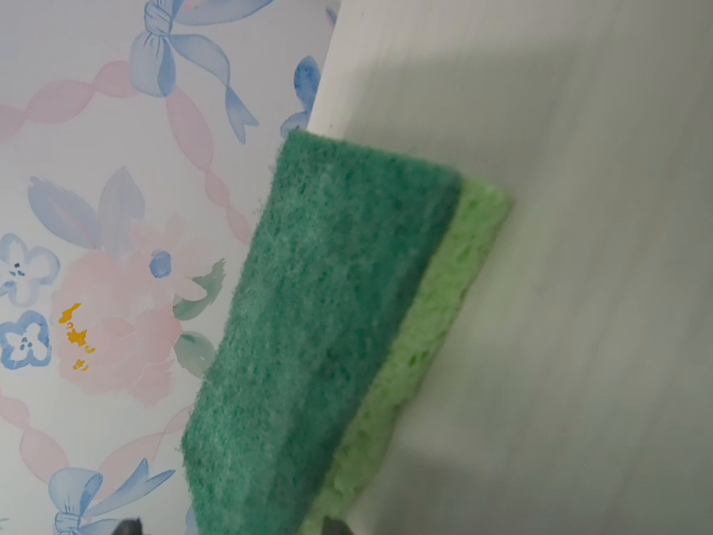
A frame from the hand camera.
Point (56, 321) is at a depth of 15.4 in.
Going straight from point (280, 88) to point (56, 321) covers 14.3 in.
Comparing how far point (280, 88) and point (427, 234) are from the camera, the nearer is point (427, 234).
Measured from the camera, point (668, 30) is 3.0 in away.
